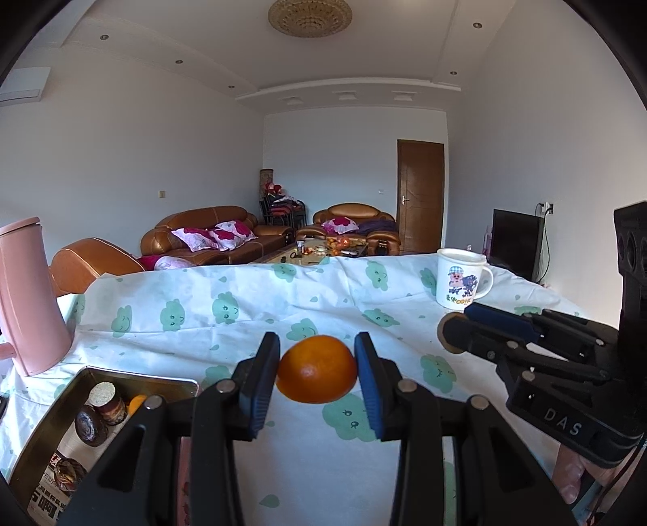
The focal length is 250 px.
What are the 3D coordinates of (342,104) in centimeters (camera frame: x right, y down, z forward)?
(47.3, -315.5, 373.6)

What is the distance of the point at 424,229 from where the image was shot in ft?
13.393

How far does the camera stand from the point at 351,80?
2.849 m

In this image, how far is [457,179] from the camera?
3339 millimetres

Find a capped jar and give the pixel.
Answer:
(107, 399)

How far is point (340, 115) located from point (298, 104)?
0.813 metres

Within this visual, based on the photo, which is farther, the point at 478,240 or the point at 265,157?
the point at 265,157

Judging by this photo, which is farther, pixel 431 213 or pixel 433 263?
pixel 431 213

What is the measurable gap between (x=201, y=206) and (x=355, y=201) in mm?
2598

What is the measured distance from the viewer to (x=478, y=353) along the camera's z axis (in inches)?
4.33

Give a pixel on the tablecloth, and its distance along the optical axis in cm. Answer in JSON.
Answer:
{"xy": [251, 308], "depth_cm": 38.5}

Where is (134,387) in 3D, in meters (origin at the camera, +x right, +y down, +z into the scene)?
(-0.170, 0.104, 0.168)

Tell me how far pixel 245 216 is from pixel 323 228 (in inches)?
47.61

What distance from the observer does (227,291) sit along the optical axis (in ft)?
1.282

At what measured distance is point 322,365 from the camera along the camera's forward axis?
101 mm

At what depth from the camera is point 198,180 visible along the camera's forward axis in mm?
2934

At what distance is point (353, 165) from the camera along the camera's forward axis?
13.369 feet

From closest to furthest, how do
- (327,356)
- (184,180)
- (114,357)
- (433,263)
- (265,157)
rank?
(327,356) < (114,357) < (433,263) < (184,180) < (265,157)

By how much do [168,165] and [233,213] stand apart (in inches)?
48.59
